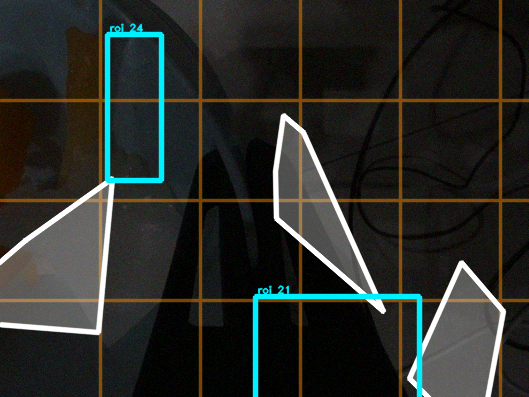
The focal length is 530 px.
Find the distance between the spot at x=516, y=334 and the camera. 78.2 cm
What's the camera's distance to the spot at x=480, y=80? 63.7 cm
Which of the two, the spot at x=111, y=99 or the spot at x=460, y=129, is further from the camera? the spot at x=460, y=129
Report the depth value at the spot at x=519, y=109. 64.9 cm
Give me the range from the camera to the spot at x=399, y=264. 74.9 cm
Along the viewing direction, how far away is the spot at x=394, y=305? 77.8 cm
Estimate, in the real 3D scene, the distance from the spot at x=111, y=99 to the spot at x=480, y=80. 59.4 cm
